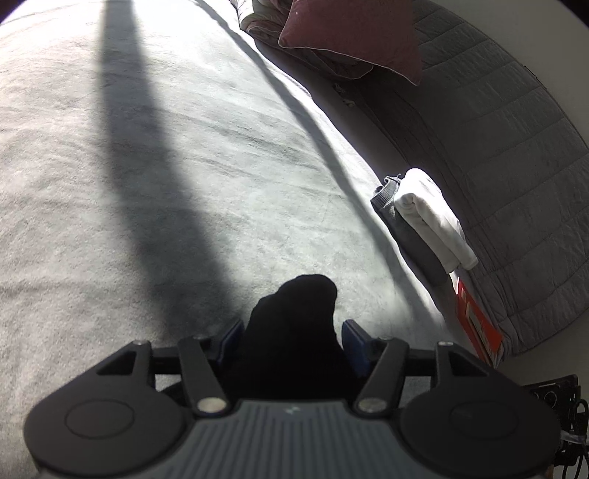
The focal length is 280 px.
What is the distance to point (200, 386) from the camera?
67mm

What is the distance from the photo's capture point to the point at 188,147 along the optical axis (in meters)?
0.207

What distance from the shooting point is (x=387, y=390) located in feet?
0.215

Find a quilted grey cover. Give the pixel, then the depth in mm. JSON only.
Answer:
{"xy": [515, 147], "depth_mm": 573}

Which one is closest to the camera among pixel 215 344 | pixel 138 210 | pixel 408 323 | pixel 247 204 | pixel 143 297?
pixel 215 344

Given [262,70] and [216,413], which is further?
[262,70]

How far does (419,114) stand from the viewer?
737 millimetres

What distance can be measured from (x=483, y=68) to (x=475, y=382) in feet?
3.597

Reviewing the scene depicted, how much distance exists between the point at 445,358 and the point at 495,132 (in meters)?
0.889

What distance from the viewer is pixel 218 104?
27.0 cm

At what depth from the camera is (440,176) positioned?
705 mm

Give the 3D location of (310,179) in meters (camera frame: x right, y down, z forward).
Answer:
(0.022, -0.096, 0.320)

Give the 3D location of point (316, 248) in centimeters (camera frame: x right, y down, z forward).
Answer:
(2.2, -1.1, 25.3)

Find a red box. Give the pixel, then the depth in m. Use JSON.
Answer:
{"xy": [475, 320], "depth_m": 0.517}

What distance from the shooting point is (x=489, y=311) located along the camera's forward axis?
590 millimetres

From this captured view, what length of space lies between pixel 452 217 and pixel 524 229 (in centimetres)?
36.6

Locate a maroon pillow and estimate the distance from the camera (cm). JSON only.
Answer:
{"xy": [353, 33], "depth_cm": 51.2}

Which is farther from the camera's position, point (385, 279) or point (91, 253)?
point (385, 279)

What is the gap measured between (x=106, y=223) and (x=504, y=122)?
985 millimetres

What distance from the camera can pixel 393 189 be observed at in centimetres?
43.4
